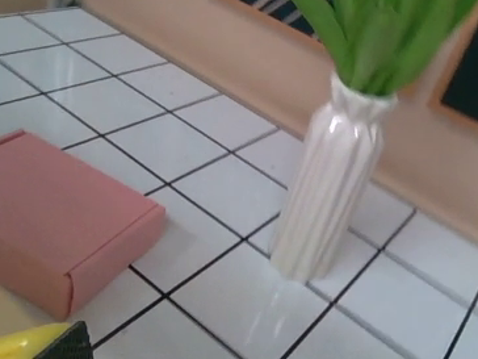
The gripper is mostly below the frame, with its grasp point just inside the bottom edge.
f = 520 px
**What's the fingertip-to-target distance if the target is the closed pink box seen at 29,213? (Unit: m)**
~0.343 m

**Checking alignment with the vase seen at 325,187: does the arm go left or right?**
right

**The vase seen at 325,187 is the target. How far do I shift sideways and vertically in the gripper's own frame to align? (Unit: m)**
right: 0.023 m and down: 0.124 m

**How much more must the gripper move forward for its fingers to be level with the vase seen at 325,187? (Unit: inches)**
~10.9 in

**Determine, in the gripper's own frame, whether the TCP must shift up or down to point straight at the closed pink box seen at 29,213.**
down

